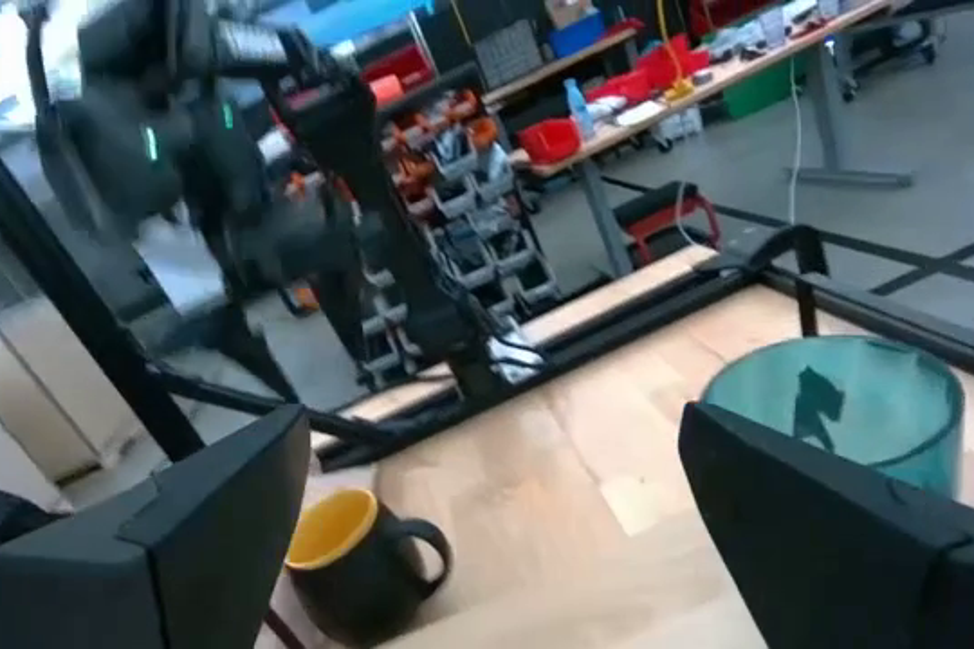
1. The teal tumbler doesn't move. Which way, right or left, does the handle need to travel in the image to reach it?
Right.
2. The dark mug is staying where it is; to get the teal tumbler there, must it go farther from the camera or closer to it?
Farther.
3. To put the handle at the teal tumbler, which way in the frame must it move? Answer with up or down.
Up.
4. As the image shows it, is the dark mug left or right of the teal tumbler?
Left.
5. With the camera as the reference point, is the teal tumbler closer or farther than the handle?
Closer.
6. Compared to the dark mug, is the teal tumbler down or up on screen?
Up.
